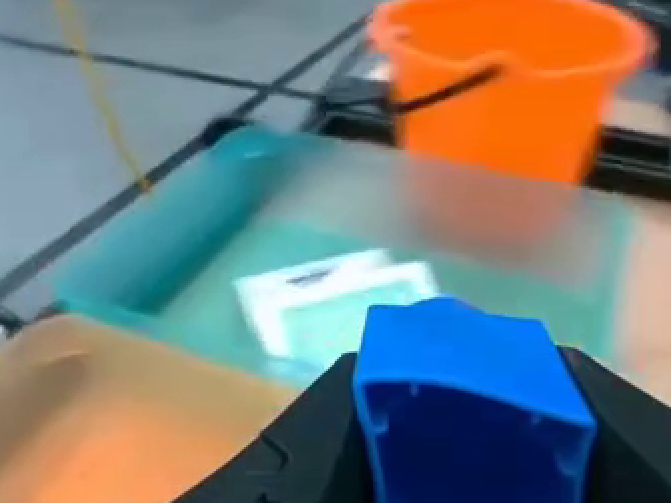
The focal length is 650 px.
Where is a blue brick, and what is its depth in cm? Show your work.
Pixel: (464, 418)
Edges: (368, 455), (590, 455)
Apparent size = 590 − 368 = 222 px
Physical size ≈ 2.7 cm
Distance from the camera = focal length × physical size / apparent size = 650 × 2.7 / 222 = 7.9 cm
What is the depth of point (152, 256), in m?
0.358
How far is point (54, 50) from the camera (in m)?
2.983
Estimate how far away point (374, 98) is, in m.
0.563
